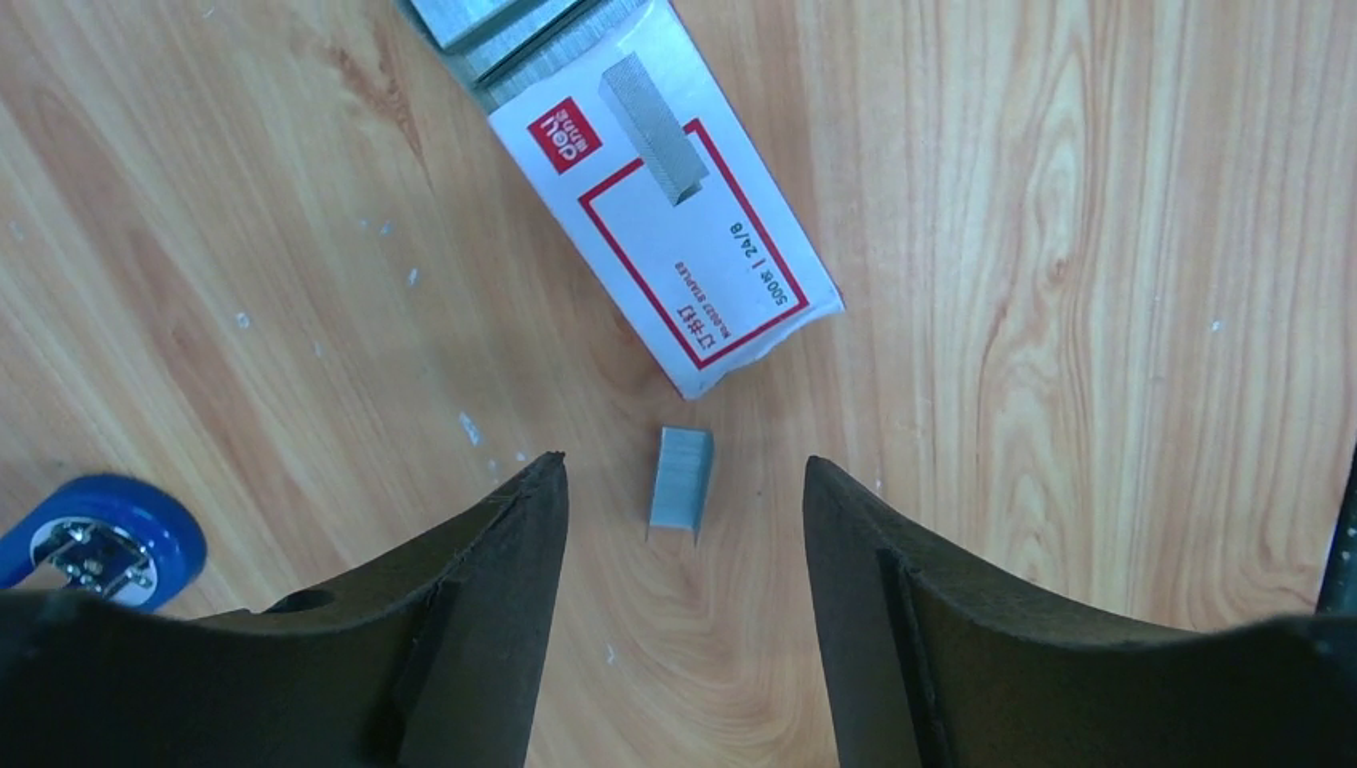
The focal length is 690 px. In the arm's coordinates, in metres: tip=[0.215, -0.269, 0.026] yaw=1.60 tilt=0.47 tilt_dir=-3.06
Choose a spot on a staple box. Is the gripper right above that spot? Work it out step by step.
Staple box: at (655, 239)
Going straight down, the gripper lands at: (686, 436)
Error right in the image ≈ -0.007 m
Error up in the image ≈ 0.049 m
Image right, in the arm's axes = (cos(yaw), sin(yaw)) = (cos(1.60), sin(1.60)) = (-0.029, 1.000)
Image up, in the arm's axes = (-sin(yaw), cos(yaw)) = (-1.000, -0.029)
Move = error right × image right + error up × image up = -0.007 × (-0.029, 1.000) + 0.049 × (-1.000, -0.029) = (-0.049, -0.008) m
New position = tip + move = (0.215, -0.269) + (-0.049, -0.008) = (0.166, -0.277) m
Length of the move = √((-0.049)² + (-0.008)²) = 0.050 m
Lined up (within 0.02 m)? 0.050 ≥ 0.02, so no
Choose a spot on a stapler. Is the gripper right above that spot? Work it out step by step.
Stapler: at (96, 536)
Going straight down, the gripper lands at: (686, 436)
Error right in the image ≈ -0.140 m
Error up in the image ≈ -0.023 m
Image right, in the arm's axes = (cos(yaw), sin(yaw)) = (cos(1.60), sin(1.60)) = (-0.029, 1.000)
Image up, in the arm's axes = (-sin(yaw), cos(yaw)) = (-1.000, -0.029)
Move = error right × image right + error up × image up = -0.140 × (-0.029, 1.000) + (-0.023) × (-1.000, -0.029) = (0.027, -0.139) m
New position = tip + move = (0.215, -0.269) + (0.027, -0.139) = (0.242, -0.408) m
Length of the move = √(0.027² + (-0.139)²) = 0.142 m
Lined up (within 0.02 m)? 0.142 ≥ 0.02, so no
